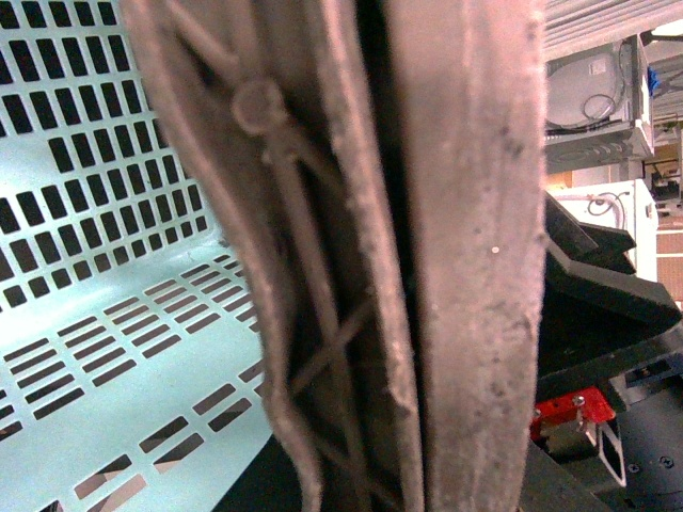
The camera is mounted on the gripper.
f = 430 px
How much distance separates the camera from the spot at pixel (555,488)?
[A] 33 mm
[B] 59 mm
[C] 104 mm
B
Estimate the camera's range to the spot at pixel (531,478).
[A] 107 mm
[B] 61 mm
B
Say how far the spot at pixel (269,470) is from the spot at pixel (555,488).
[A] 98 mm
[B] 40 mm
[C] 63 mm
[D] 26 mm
B
